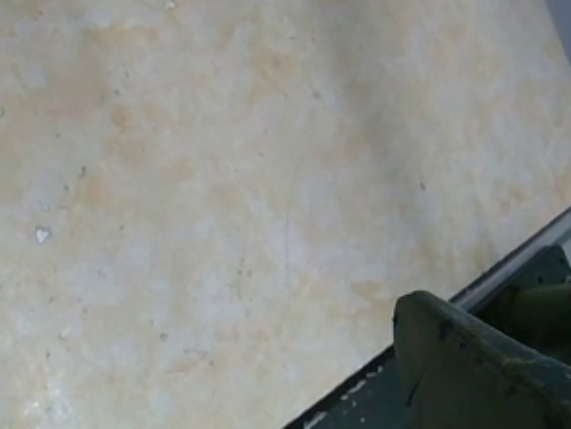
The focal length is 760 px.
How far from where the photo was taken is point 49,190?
0.387m

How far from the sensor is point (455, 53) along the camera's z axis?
2.173 feet

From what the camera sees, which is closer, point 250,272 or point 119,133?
point 119,133

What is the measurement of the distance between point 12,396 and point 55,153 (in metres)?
0.128

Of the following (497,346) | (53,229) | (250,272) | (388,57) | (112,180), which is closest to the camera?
(497,346)

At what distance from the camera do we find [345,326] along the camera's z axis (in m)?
0.517

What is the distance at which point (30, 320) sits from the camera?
368 mm

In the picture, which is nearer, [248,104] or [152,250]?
[152,250]

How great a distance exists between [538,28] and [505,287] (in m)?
0.274

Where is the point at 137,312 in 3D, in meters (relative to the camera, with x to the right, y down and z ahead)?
(-0.081, 0.054, 0.410)

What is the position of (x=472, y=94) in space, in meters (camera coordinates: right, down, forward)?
(0.154, -0.100, 0.667)

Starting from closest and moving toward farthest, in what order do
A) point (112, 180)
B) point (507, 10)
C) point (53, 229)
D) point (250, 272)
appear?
point (53, 229) → point (112, 180) → point (250, 272) → point (507, 10)

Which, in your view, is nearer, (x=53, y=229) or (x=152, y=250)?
(x=53, y=229)

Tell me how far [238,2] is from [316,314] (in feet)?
0.691

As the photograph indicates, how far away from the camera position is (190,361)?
429 millimetres

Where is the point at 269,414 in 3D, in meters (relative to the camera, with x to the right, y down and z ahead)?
(-0.010, 0.120, 0.461)

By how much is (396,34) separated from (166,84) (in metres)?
0.233

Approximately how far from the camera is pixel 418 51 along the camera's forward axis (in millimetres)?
627

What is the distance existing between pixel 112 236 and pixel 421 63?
326 millimetres

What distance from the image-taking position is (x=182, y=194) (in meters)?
0.445

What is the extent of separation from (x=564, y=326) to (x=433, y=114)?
186 millimetres

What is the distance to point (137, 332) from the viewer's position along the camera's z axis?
1.340 ft

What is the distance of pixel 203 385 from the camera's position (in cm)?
43.2
